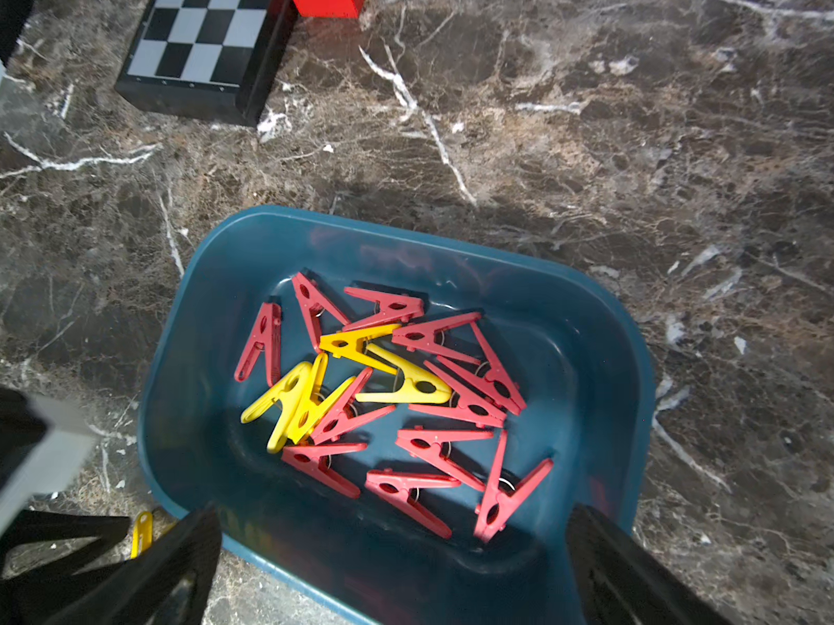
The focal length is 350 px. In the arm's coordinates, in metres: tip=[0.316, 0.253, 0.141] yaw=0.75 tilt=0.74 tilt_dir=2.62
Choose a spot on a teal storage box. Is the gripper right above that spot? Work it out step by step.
Teal storage box: pixel (599, 334)
Spot straight below the gripper: (444, 464)
Offset right in the picture ≈ 0.079 m
Offset up in the picture ≈ 0.062 m
Picture right, in the arm's axes = (cos(yaw), sin(yaw)) = (cos(0.75), sin(0.75)) = (0.732, 0.682)
Picture up, in the arm's axes = (-sin(yaw), cos(yaw)) = (-0.682, 0.732)
Move = offset right × picture right + offset up × picture up = 0.079 × (0.732, 0.682) + 0.062 × (-0.682, 0.732) = (0.016, 0.099) m
Target = tip + move = (0.316, 0.253) + (0.016, 0.099) = (0.332, 0.352) m
Length of the move = √(0.016² + 0.099²) = 0.100 m
Lined up (within 0.02 m)? 0.100 ≥ 0.02, so no
